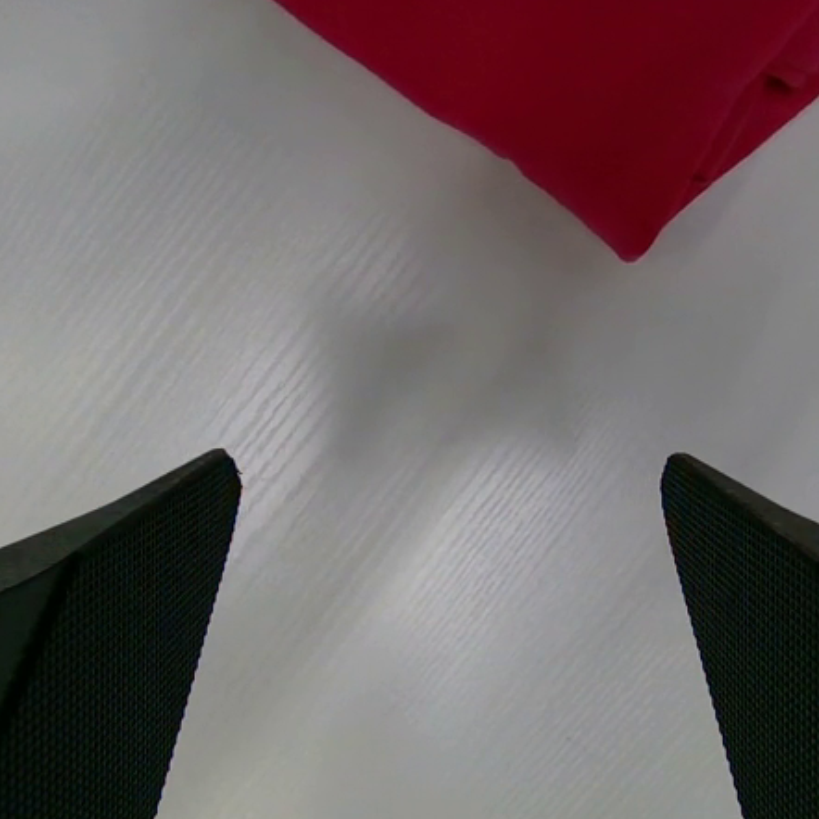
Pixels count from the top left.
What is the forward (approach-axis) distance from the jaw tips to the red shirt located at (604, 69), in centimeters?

approximately 10.1 cm

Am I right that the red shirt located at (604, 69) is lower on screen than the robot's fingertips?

no

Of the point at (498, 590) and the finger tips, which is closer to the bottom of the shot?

the point at (498, 590)

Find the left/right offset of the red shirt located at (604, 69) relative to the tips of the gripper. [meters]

0.040 m right

